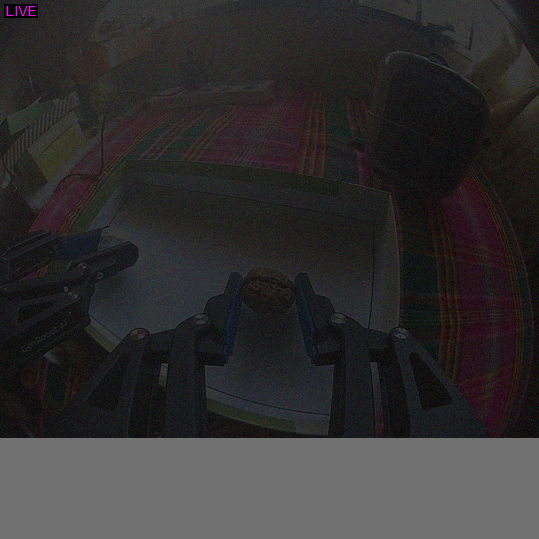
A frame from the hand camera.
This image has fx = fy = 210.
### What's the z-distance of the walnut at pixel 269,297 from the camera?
0.102m

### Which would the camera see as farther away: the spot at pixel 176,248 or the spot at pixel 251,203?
the spot at pixel 251,203

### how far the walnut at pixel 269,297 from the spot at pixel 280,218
0.071m

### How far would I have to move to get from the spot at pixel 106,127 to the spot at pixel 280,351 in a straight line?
0.549m

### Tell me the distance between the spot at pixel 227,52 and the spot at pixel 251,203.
0.442m

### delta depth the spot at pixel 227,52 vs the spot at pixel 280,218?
0.214m

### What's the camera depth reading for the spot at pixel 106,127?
0.352m

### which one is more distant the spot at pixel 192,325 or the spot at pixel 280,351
the spot at pixel 280,351

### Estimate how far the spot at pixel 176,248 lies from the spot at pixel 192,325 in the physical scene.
0.091m

